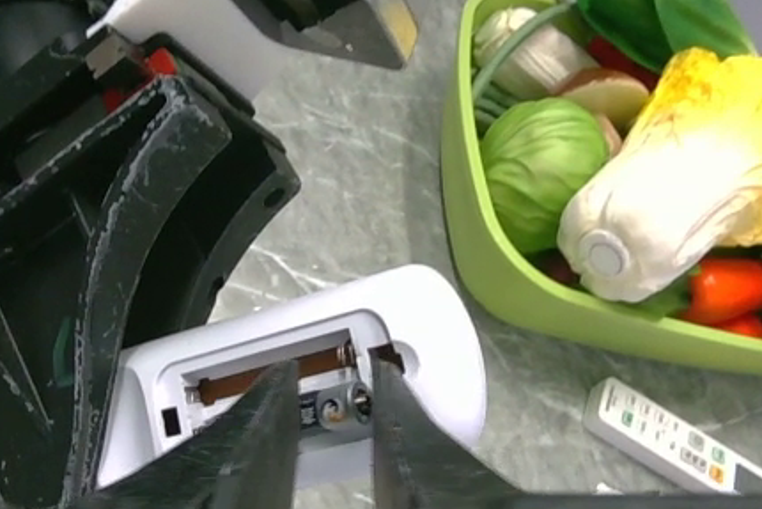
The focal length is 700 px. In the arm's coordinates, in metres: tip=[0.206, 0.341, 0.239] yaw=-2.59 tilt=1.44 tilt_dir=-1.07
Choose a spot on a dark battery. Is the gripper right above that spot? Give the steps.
Dark battery: pixel (348, 403)
Spot straight below the gripper: (319, 397)
Error right in the image ≈ 0.006 m
Error up in the image ≈ -0.001 m
Image right, in the arm's axes = (cos(yaw), sin(yaw)) = (cos(-2.59), sin(-2.59)) = (-0.852, -0.524)
Image up, in the arm's axes = (-sin(yaw), cos(yaw)) = (0.524, -0.852)
Move = error right × image right + error up × image up = 0.006 × (-0.852, -0.524) + (-0.001) × (0.524, -0.852) = (-0.006, -0.002) m
New position = tip + move = (0.206, 0.341) + (-0.006, -0.002) = (0.200, 0.339) m
Distance to move = √((-0.006)² + (-0.002)²) = 0.006 m
Lined up (within 0.02 m)? 0.006 < 0.02, so yes
